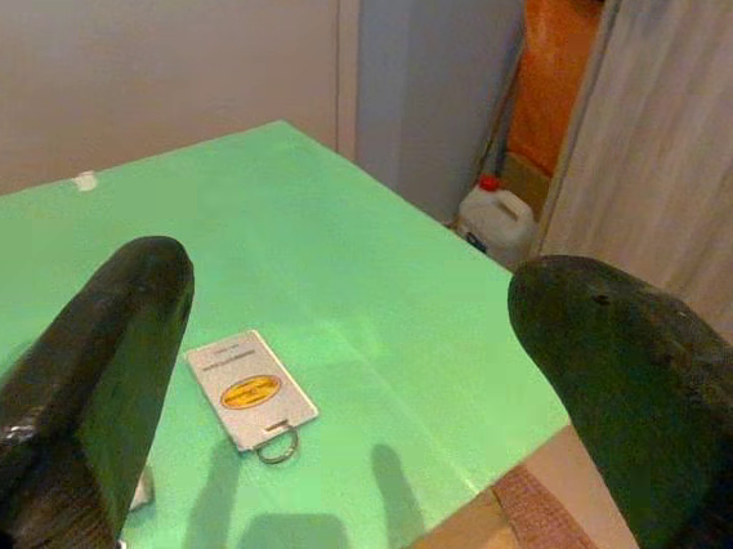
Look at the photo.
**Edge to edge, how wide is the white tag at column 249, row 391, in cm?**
Approximately 4.6 cm.

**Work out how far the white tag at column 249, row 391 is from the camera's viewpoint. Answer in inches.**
Approximately 11.7 in.

